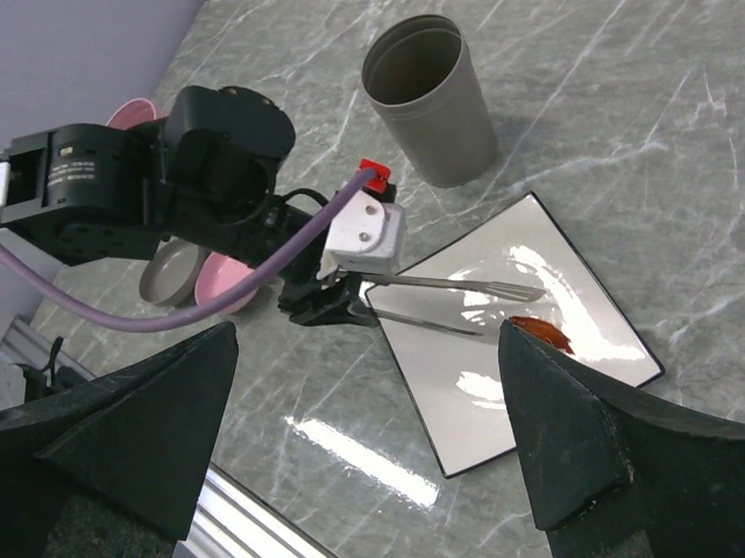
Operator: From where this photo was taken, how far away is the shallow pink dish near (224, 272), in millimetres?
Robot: About 640 mm.
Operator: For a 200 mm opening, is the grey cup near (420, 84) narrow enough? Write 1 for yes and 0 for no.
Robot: 1
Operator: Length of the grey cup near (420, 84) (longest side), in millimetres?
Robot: About 181 mm.
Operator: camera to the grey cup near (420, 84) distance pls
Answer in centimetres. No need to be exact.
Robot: About 50 cm.
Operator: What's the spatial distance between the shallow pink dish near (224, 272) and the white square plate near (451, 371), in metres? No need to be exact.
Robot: About 0.36 m.
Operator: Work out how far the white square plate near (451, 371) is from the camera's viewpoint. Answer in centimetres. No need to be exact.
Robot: About 46 cm.
